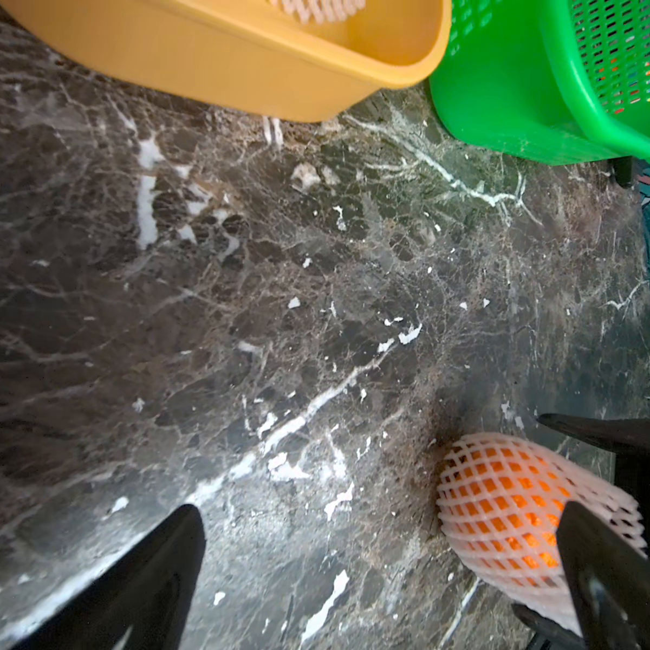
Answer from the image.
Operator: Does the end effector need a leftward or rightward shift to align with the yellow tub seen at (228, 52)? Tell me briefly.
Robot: Left for the yellow tub.
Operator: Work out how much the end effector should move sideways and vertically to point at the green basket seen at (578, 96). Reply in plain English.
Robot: 9.2 cm to the right and 9.6 cm up to line up with the green basket.
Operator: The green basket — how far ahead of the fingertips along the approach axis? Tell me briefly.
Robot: The green basket: 12.7 cm.
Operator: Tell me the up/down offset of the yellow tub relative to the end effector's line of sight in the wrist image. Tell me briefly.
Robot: 10.4 cm up.
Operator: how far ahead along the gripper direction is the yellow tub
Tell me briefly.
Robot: About 6.7 cm, forward only.
